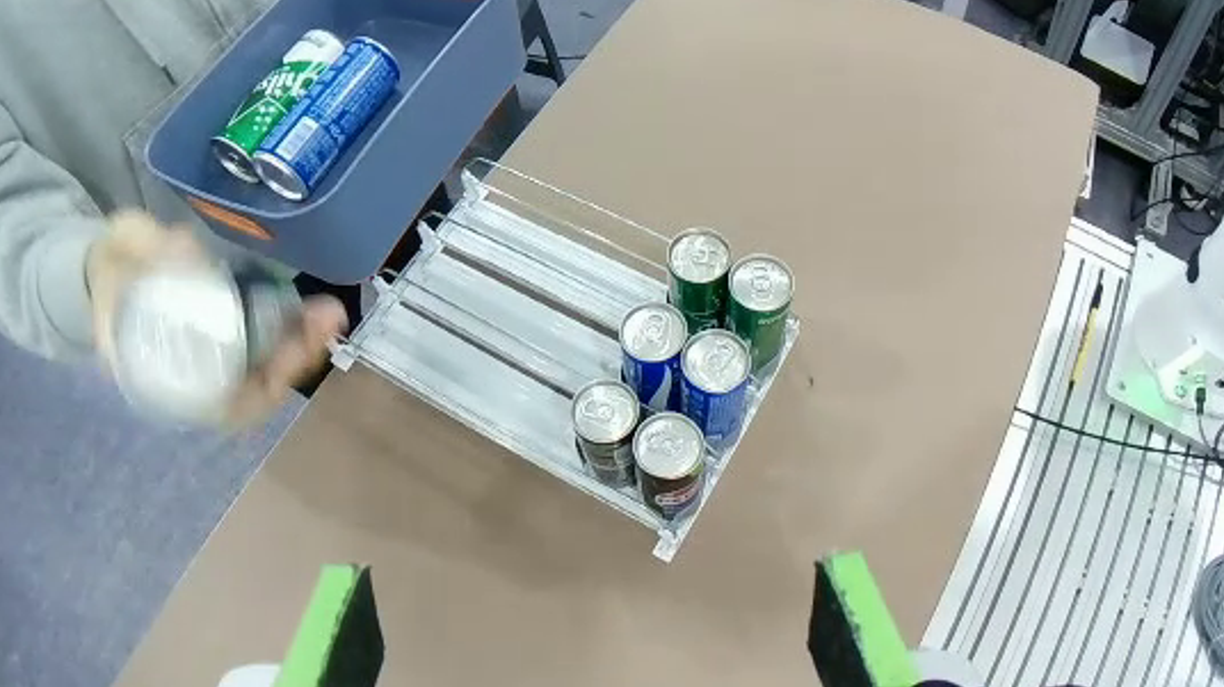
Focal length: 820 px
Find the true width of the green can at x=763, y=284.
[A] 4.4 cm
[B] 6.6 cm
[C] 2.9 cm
A

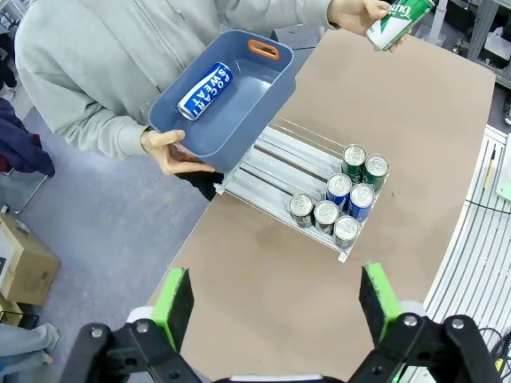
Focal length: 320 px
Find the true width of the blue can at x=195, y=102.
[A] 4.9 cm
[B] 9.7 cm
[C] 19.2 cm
A

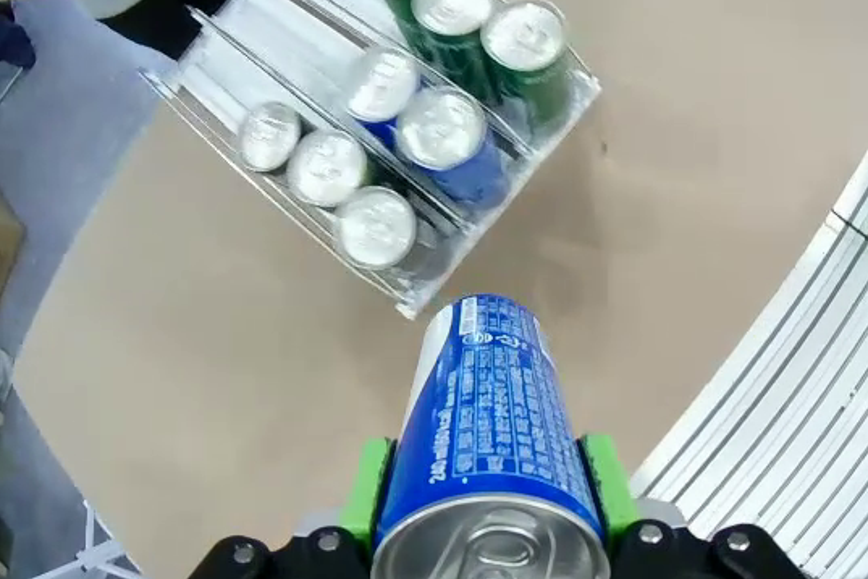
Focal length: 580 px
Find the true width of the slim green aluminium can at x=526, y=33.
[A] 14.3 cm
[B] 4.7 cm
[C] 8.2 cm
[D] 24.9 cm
B

